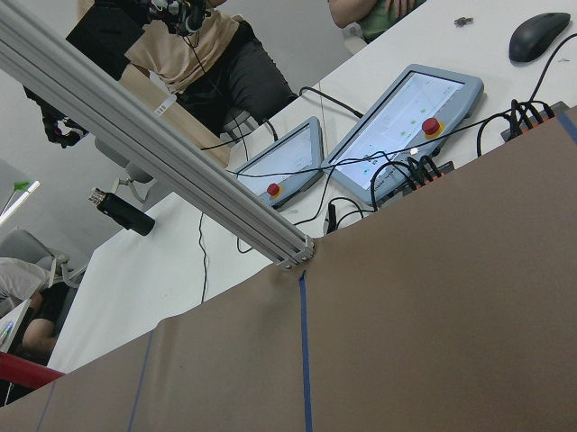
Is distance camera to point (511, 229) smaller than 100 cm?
yes
